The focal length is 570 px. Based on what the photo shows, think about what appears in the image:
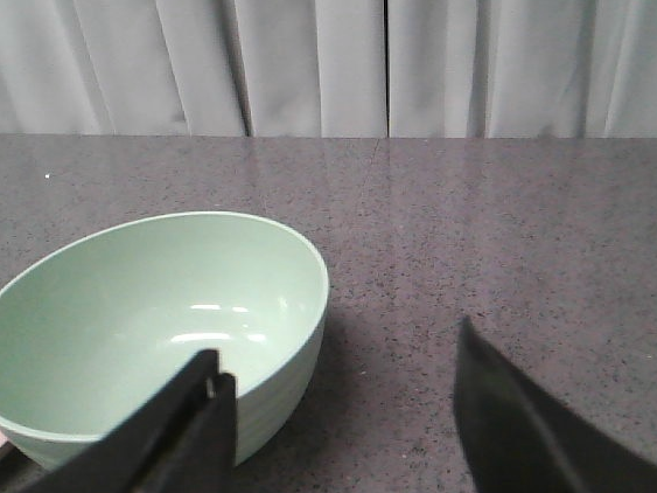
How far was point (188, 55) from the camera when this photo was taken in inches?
29.35

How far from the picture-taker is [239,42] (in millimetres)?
737

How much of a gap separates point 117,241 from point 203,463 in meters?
0.332

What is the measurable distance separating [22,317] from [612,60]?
648mm

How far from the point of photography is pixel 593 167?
0.641m

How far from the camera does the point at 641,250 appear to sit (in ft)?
1.641

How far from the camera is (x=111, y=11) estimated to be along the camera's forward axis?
73.5 cm

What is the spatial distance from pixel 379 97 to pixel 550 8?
218mm

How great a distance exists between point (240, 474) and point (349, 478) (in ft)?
0.208

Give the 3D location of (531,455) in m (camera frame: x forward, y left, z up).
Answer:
(0.078, -0.027, -0.028)

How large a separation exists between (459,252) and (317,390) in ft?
0.656

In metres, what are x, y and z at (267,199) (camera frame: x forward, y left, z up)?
(0.634, 0.067, 0.052)

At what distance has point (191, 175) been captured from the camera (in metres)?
0.702

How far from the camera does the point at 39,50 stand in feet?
2.623

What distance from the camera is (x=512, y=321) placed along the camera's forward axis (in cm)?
43.6

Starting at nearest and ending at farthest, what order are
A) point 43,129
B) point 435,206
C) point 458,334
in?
1. point 458,334
2. point 435,206
3. point 43,129

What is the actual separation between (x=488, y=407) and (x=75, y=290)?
13.85 inches

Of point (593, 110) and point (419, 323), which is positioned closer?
point (419, 323)

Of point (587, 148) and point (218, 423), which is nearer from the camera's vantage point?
point (218, 423)

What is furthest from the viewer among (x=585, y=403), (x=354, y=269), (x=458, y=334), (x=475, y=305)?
(x=354, y=269)

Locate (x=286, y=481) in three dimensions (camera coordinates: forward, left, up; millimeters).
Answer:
(336, 24, -134)

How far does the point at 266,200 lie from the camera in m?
0.634

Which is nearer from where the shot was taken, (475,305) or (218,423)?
(218,423)
